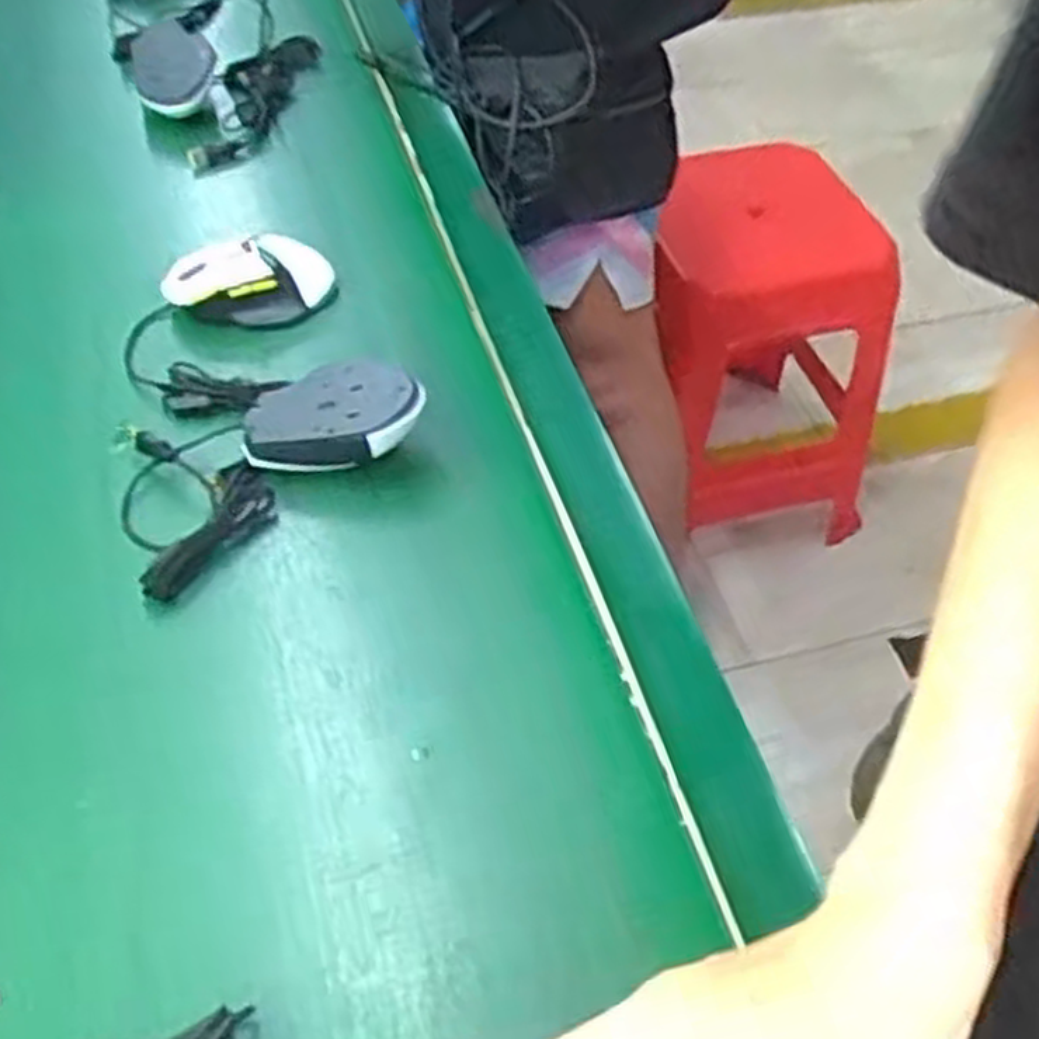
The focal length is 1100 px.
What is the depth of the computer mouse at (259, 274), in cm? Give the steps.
Opposite edges: (164, 301), (332, 267)
True size ≈ 12.6 cm
Size in pixels = √((332 - 164)² + (301 - 267)²) = 171 px
Distance = focal length × true size / size in pixels = 1100 × 12.6 / 171 = 81.1 cm
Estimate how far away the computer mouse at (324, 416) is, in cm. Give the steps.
Opposite edges: (243, 430), (426, 404)
True size ≈ 11.9 cm
Size in pixels = √((426 - 243)² + (430 - 404)²) = 185 px
Distance = focal length × true size / size in pixels = 1100 × 11.9 / 185 = 70.8 cm
